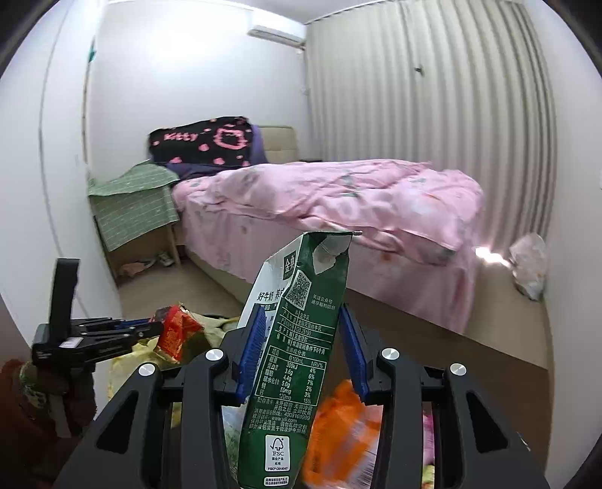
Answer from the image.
Prompt: When you look at this picture and think about how far things are from the camera, which would you say is nearer, the flattened green milk carton at (x=301, y=339) or point (x=385, y=235)?
Response: The flattened green milk carton at (x=301, y=339).

Prompt: What's the z-distance of point (x=151, y=200) from the camera?
Response: 134.6 centimetres.

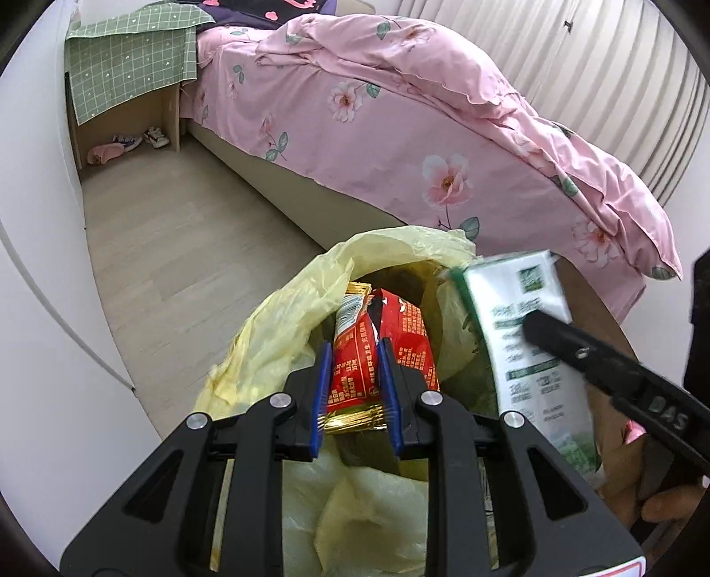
Prompt: When you look at this picture and think about how far things are from the camera, which would you say is nearer, the pink floral duvet at (x=443, y=132) or the red snack wrapper at (x=355, y=355)?
Response: The red snack wrapper.

Prompt: What's the z-distance of the yellow trash bag at (x=284, y=328) from the camera?
Response: 12.6 centimetres.

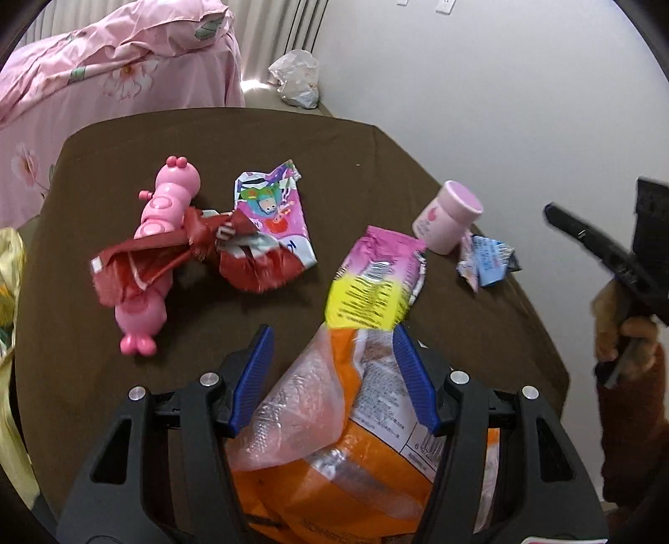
Prompt: When you look at this picture and think about how far things are from the camera, which would you say is nearer, the brown-covered table at (x=292, y=138) or the pink toy at (x=161, y=209)?
Response: The pink toy.

Prompt: What's the z-distance of point (x=348, y=150) from the camera?
Response: 34.1 centimetres.

